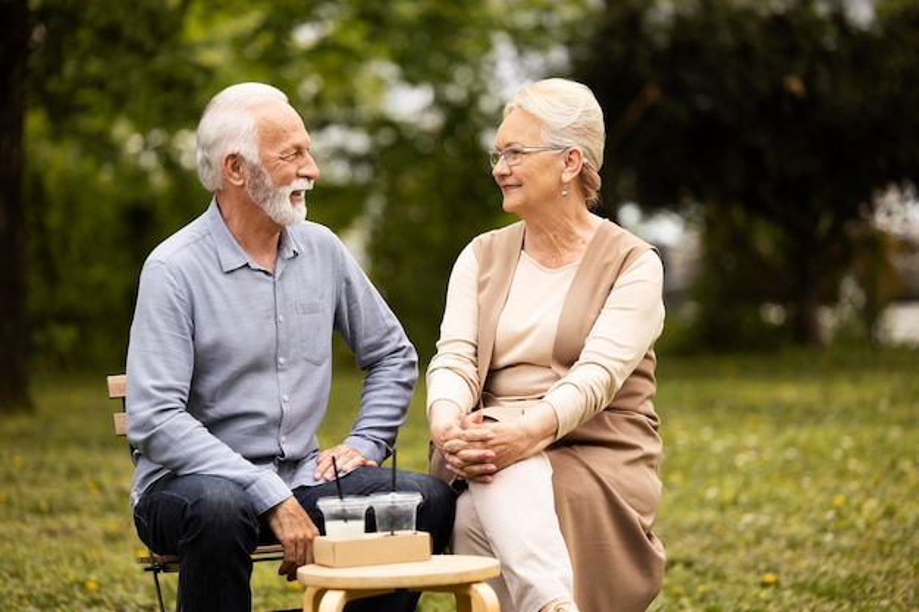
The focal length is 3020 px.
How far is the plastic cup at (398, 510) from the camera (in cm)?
711.3
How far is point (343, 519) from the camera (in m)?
7.102
